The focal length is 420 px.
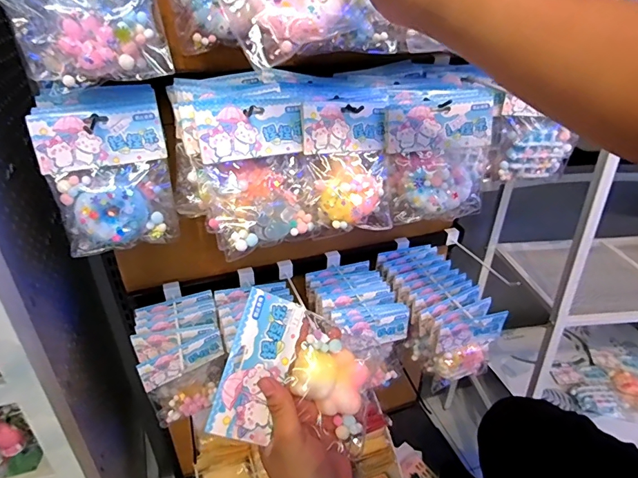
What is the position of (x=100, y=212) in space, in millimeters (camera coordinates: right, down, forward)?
(-240, -29, 457)

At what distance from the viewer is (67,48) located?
1.218 ft

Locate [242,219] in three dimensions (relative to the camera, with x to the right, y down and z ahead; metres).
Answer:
(-0.086, -0.021, 0.466)

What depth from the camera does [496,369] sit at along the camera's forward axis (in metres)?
1.09

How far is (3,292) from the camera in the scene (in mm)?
396

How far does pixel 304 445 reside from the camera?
34.8 centimetres

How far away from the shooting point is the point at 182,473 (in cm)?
96.3

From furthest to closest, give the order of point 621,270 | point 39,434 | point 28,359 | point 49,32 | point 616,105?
1. point 621,270
2. point 39,434
3. point 28,359
4. point 49,32
5. point 616,105

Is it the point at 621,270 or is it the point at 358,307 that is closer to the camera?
the point at 358,307

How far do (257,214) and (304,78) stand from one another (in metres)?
0.23

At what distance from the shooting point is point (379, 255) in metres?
0.82

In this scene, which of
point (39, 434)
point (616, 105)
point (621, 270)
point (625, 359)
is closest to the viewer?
point (616, 105)

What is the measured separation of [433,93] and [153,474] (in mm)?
1090

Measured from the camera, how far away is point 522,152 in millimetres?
652

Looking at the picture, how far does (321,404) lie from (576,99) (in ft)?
1.11

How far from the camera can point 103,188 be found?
0.46 metres

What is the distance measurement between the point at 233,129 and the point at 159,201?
0.13m

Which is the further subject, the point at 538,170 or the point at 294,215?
the point at 538,170

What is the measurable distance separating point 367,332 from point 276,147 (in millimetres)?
352

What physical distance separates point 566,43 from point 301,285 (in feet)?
1.85

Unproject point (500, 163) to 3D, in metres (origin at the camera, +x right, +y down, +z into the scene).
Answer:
(0.285, -0.118, 0.672)

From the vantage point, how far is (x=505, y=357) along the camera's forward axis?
1107mm

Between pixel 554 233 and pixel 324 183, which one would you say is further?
pixel 554 233
